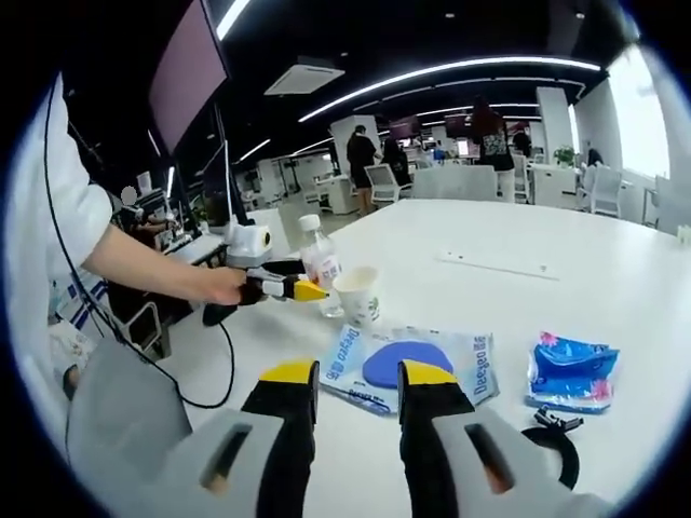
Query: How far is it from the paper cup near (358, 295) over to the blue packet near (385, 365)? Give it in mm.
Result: 101 mm
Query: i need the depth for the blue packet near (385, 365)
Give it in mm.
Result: 264 mm
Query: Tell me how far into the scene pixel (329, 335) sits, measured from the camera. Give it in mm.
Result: 354 mm
